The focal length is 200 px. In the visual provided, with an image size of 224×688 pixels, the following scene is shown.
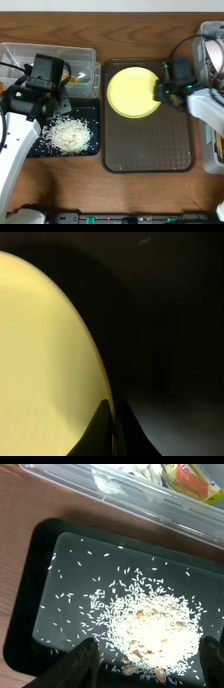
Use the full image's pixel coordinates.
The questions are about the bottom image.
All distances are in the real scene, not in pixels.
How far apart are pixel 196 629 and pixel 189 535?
0.414 ft

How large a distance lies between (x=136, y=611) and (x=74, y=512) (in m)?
0.15

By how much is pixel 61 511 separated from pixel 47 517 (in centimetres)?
2.0

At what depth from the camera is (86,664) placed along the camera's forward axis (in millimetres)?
88

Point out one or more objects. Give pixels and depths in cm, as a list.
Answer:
- black tray (34,589): 28.2 cm
- yellow-and-orange wrapper (195,479): 23.5 cm

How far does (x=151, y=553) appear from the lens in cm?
26.1

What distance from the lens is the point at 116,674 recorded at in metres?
0.28

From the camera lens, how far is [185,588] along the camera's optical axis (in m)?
0.26

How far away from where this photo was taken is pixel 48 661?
0.29m

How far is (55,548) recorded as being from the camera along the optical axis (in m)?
0.28

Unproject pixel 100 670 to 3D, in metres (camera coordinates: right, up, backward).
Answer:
(-0.015, -0.128, -0.281)

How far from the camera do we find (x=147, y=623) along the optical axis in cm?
26.6

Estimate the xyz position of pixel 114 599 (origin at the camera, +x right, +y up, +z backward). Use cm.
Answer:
(0.4, -3.2, -27.4)

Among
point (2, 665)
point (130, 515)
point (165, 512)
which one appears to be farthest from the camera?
point (2, 665)

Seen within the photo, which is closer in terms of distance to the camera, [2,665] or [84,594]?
[84,594]

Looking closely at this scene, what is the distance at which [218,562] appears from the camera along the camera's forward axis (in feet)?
0.82

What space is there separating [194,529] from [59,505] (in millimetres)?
182

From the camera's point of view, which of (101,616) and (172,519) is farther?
(101,616)
